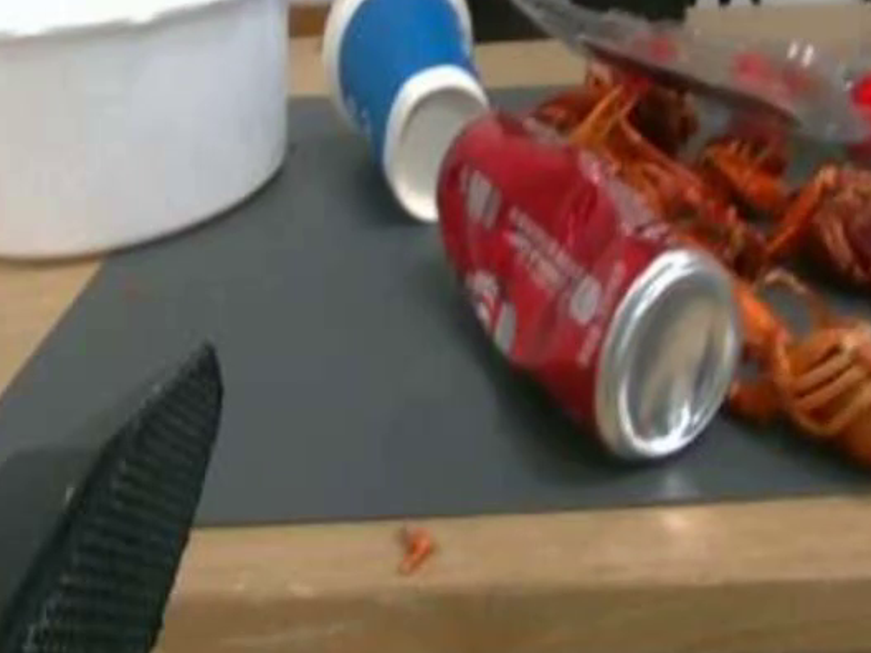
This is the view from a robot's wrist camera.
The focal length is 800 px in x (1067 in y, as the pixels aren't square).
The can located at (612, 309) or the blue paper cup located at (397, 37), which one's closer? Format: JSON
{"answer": "can"}
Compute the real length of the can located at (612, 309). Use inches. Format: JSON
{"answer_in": 5.5}
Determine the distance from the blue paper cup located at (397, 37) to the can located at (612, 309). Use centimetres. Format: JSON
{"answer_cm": 22.5}
